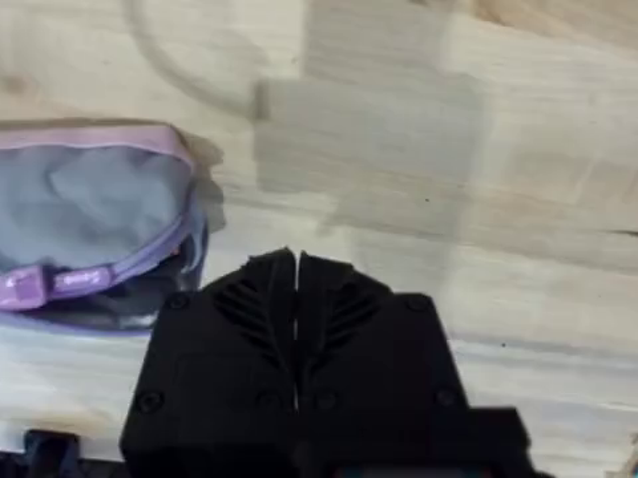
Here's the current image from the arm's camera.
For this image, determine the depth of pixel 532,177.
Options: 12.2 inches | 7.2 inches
12.2 inches
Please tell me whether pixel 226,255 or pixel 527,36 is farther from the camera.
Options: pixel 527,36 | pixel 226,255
pixel 226,255
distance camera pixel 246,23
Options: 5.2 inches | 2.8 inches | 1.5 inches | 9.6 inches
9.6 inches
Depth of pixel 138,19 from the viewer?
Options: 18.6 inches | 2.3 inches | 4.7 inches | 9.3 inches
9.3 inches
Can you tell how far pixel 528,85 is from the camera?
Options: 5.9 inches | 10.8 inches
10.8 inches
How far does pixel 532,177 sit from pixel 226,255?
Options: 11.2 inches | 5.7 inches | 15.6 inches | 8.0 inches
8.0 inches
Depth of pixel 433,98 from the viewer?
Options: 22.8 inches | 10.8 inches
10.8 inches
